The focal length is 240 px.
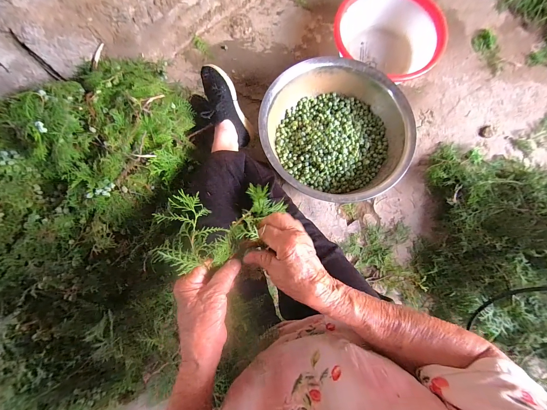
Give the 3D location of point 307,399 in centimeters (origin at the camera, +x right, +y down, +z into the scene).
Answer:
(3.4, 19.6, 24.0)

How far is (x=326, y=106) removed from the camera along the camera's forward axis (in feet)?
2.70

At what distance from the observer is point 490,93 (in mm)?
885

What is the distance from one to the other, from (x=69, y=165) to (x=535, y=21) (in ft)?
5.35

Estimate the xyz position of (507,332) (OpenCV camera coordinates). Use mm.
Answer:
(637, 348, 648)

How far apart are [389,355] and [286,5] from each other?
1157 mm

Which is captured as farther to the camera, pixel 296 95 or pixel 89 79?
pixel 296 95

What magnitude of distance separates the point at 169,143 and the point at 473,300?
0.94 metres

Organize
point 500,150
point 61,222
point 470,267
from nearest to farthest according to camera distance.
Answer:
1. point 61,222
2. point 470,267
3. point 500,150

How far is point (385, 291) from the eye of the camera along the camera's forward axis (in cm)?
73.8

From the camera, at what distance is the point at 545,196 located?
0.69m

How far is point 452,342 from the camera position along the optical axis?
258 mm

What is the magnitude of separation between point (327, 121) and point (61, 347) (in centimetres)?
94.3

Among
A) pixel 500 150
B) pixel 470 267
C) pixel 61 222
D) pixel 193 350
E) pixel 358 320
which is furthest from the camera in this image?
pixel 500 150

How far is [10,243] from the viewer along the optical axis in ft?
1.89

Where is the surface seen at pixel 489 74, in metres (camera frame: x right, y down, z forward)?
(0.814, -0.492, 0.898)

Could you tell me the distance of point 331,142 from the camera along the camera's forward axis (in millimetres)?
751

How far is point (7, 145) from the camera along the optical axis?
0.58 meters

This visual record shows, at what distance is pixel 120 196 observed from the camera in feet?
1.98

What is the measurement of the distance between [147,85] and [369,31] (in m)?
0.81

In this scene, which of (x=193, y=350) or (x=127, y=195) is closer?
(x=193, y=350)

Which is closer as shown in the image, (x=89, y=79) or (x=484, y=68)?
(x=89, y=79)

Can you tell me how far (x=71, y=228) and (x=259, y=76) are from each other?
759 mm
